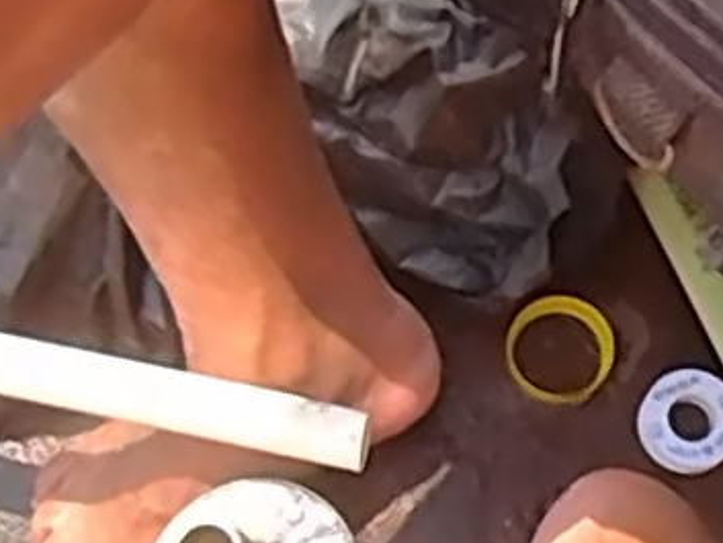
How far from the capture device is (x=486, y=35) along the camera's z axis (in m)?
0.67

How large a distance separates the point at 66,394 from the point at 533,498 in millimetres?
249

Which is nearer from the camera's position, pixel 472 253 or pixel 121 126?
pixel 121 126

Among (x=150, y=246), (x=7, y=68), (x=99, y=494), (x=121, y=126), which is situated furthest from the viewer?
(x=99, y=494)

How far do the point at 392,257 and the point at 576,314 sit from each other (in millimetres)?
109

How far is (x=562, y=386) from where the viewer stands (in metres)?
0.70

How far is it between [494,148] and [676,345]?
0.15m

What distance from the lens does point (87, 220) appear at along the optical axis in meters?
0.62

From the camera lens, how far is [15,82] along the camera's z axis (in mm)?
346

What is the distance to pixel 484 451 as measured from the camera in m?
0.68

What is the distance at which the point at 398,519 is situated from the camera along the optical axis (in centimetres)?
66.7

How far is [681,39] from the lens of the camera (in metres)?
0.31

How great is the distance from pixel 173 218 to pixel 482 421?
0.733 ft

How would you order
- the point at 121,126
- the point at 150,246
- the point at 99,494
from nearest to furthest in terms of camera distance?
the point at 121,126 → the point at 150,246 → the point at 99,494

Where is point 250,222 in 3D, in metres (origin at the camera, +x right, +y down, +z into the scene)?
(-0.047, -0.021, 0.559)

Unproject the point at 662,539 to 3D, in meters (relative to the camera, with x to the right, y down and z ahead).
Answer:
(0.139, 0.124, 0.591)

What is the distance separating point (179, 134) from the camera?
52.5cm

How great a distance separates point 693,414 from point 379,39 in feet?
0.85

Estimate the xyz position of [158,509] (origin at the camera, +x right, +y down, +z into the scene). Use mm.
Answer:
(-96, 112, 616)

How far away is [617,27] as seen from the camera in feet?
1.06

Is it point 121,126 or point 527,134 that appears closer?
point 121,126

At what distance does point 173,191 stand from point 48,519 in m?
0.21

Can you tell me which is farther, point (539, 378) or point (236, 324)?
point (539, 378)
